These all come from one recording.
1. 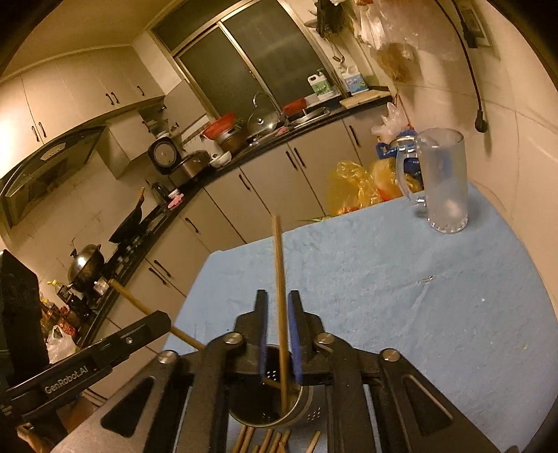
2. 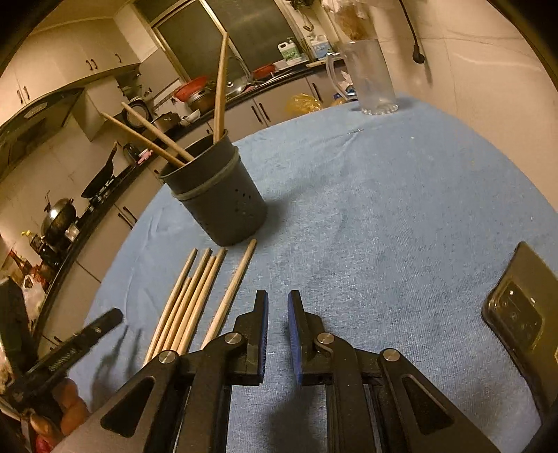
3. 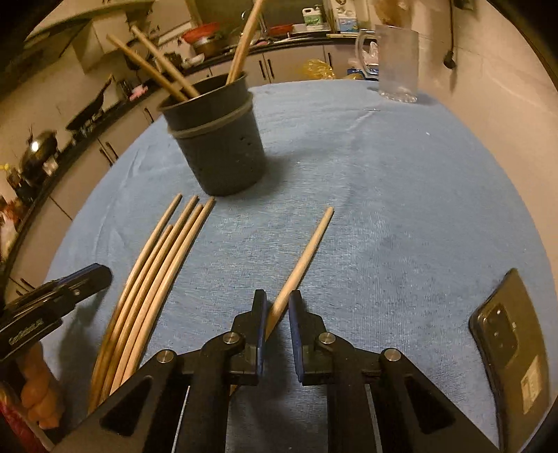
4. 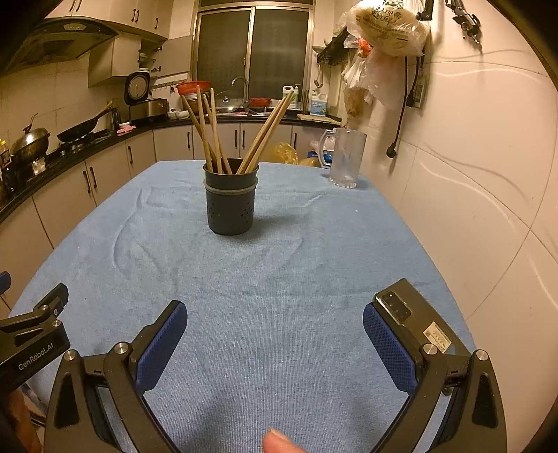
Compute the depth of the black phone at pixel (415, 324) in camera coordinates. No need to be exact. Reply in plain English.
0.2m from the camera.
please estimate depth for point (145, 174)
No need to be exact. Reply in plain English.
Point (145, 174) sits about 0.5m away.
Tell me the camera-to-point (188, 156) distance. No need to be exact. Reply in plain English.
Estimated at 1.5m.
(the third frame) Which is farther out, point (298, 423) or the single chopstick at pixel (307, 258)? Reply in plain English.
The single chopstick at pixel (307, 258), it's more distant.
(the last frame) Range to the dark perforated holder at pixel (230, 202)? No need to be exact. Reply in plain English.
I'd say 0.3m.
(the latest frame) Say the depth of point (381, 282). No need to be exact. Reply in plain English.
Somewhere near 0.3m.
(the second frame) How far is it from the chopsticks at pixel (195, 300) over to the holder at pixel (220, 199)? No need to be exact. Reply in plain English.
I get 0.1m.
